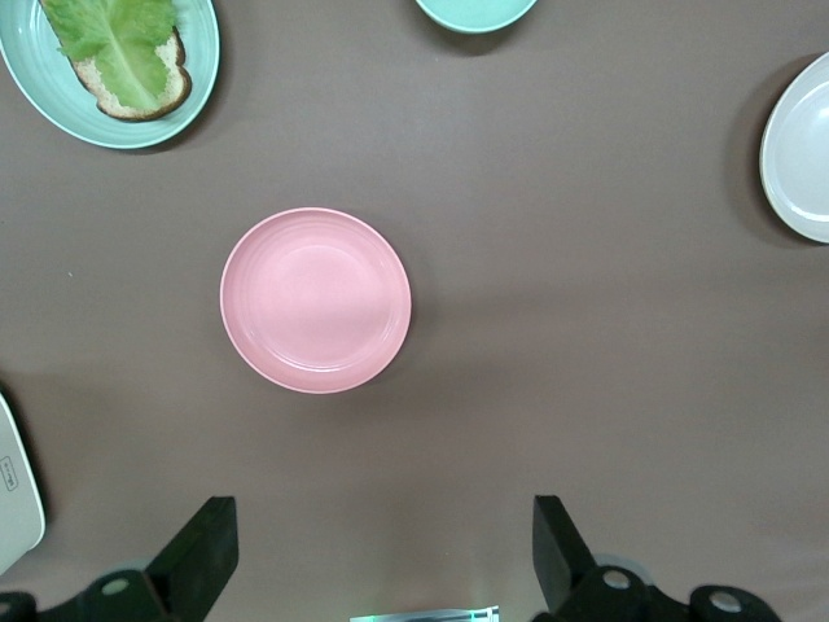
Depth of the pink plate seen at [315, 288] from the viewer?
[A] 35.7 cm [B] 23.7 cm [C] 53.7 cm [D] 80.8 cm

C

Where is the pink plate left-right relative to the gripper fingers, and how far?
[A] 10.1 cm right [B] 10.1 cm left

B

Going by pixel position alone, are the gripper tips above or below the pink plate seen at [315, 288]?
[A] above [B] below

B

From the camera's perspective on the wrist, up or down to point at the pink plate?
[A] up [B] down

A

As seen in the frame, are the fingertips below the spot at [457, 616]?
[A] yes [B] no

B

